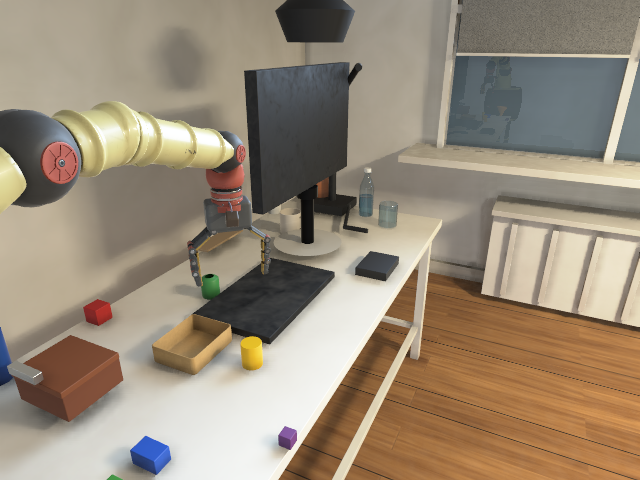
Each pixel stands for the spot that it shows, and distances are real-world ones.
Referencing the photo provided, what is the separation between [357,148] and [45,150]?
108.59 inches

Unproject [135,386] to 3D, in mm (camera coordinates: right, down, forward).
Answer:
(-426, 338, 1058)

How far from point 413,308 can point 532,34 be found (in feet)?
5.29

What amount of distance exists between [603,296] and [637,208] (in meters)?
0.53

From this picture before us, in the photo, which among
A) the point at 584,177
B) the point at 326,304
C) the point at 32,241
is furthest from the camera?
the point at 584,177

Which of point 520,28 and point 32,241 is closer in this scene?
point 32,241

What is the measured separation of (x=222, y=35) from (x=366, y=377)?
71.66 inches

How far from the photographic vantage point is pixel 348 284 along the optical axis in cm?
150.7

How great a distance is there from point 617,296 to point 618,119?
93.9 cm

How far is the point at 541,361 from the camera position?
230.6cm

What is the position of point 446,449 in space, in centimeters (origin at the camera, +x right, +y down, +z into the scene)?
(49.8, 82.5, 180.5)

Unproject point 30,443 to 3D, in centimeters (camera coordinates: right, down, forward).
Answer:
(-57.3, 40.3, 90.8)

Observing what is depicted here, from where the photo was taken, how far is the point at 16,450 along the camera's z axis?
2.926 feet

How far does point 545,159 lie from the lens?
8.307 ft

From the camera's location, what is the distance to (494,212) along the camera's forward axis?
256.6cm

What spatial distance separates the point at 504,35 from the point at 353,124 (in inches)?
41.29

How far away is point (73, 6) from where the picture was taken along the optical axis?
1.57m

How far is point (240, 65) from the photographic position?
2.45m

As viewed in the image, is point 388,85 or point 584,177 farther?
point 388,85

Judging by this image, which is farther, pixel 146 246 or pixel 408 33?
pixel 408 33

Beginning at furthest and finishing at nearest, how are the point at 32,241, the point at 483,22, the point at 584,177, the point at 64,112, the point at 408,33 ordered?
1. the point at 408,33
2. the point at 483,22
3. the point at 584,177
4. the point at 32,241
5. the point at 64,112

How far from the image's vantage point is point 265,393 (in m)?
1.04

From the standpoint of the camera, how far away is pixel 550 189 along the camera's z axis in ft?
8.87
